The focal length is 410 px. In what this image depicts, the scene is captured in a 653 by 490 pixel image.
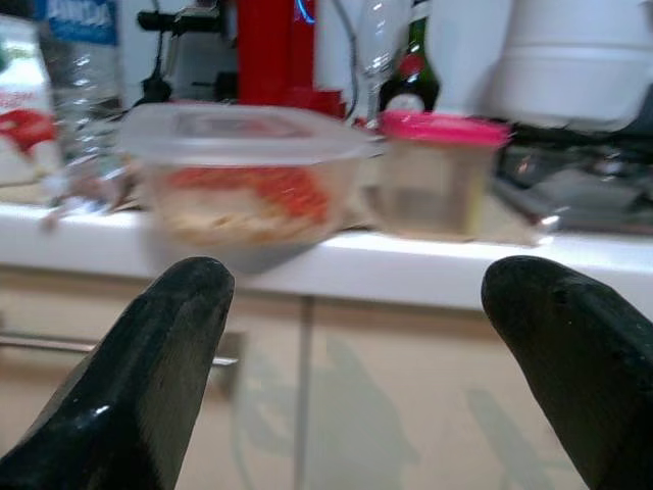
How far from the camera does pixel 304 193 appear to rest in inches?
9.13

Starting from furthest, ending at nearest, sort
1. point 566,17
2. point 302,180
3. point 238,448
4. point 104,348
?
point 566,17 > point 238,448 > point 302,180 > point 104,348

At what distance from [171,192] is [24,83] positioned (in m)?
0.150

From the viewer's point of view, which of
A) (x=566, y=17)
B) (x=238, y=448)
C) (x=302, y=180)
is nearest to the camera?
(x=302, y=180)

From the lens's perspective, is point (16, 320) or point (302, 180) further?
point (16, 320)

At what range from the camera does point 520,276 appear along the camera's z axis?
89mm

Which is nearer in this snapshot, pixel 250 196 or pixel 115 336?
pixel 115 336

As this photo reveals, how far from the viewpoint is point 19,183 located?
294 mm

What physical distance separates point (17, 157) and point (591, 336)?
348 mm

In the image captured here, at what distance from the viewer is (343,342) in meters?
0.301

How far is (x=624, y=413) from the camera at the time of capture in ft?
0.200

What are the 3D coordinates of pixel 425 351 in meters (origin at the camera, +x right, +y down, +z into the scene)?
(0.074, 0.082, 0.296)

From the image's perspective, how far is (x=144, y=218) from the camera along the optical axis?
0.863 ft

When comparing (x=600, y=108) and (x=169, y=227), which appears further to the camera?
(x=600, y=108)

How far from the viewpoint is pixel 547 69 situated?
544mm

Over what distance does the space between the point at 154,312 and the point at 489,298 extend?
0.076m

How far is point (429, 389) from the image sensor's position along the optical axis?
0.310 m

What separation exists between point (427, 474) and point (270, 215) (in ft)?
0.868

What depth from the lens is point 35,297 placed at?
30.1cm

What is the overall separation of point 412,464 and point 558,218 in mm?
229

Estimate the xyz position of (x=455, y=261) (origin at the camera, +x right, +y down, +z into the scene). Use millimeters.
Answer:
(82, 15, 256)

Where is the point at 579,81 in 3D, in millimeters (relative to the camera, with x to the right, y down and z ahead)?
(323, -197, 519)

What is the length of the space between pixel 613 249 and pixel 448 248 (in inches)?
4.65
